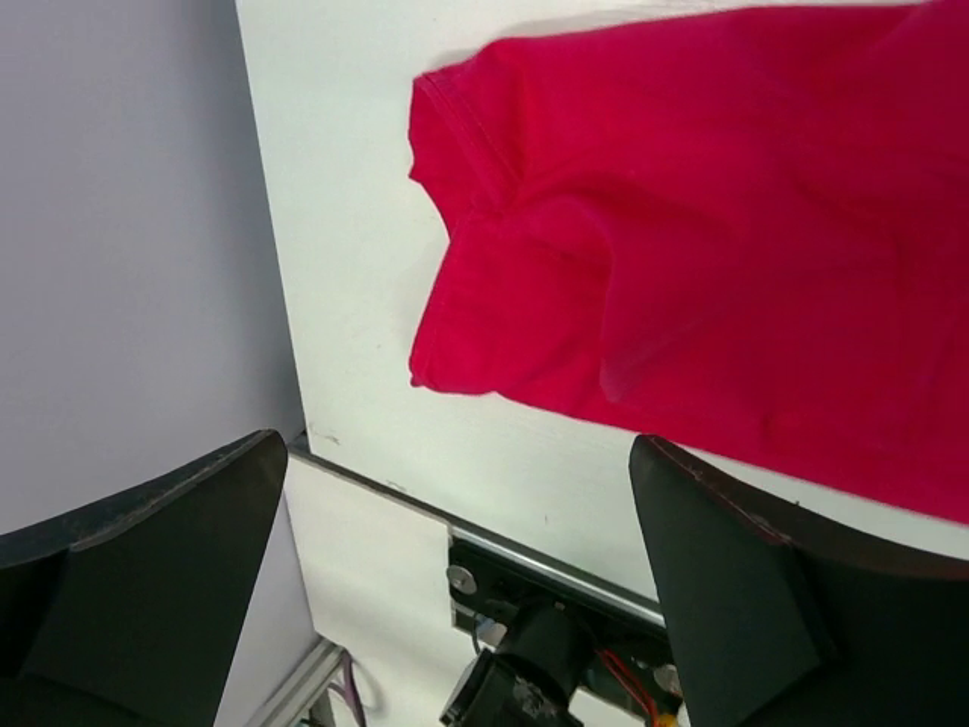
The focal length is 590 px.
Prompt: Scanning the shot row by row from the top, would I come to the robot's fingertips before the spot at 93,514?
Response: yes

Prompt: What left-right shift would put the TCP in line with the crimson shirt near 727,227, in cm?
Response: right by 12

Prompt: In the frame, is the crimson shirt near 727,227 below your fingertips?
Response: no

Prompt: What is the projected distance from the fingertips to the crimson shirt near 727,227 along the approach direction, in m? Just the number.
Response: 0.14

